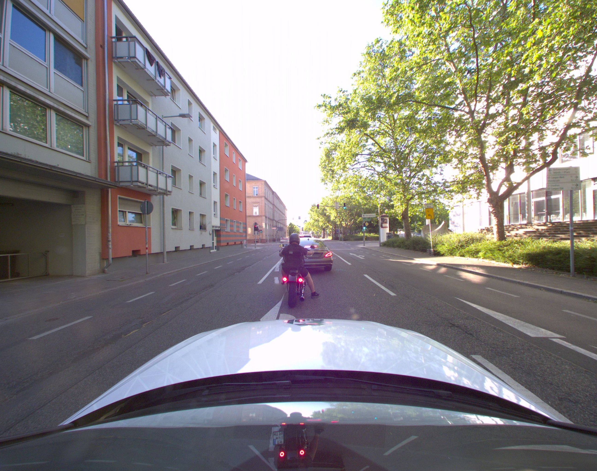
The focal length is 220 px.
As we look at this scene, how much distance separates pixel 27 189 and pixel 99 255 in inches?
123

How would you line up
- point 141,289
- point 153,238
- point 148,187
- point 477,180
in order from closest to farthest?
point 141,289 → point 148,187 → point 153,238 → point 477,180

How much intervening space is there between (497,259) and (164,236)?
17.3m

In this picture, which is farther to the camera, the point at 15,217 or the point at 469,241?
the point at 469,241

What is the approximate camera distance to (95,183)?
8375 mm

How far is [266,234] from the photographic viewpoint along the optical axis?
5099cm

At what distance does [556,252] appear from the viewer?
819cm

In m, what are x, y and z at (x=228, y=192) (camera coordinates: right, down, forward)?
(-8.23, -4.55, 24.74)

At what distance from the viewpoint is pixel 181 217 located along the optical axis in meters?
15.4

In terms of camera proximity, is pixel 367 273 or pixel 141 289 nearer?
pixel 141 289

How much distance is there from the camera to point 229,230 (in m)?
25.0

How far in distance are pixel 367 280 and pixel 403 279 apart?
50.0 inches

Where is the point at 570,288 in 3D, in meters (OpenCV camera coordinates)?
(7.16, 1.43, 5.97)

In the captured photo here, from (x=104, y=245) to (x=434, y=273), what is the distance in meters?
13.7

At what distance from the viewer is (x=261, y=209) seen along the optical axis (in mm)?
48725

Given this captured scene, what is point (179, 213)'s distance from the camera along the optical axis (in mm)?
15391

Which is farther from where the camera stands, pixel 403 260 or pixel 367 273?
pixel 403 260

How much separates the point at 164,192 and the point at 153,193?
614 mm

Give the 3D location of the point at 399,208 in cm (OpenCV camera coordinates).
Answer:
(935, -241, 2164)

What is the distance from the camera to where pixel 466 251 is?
12263 millimetres

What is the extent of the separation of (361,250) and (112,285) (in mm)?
20082

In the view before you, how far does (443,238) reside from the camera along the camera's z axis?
15.0 meters

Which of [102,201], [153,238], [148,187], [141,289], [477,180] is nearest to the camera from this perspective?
[141,289]
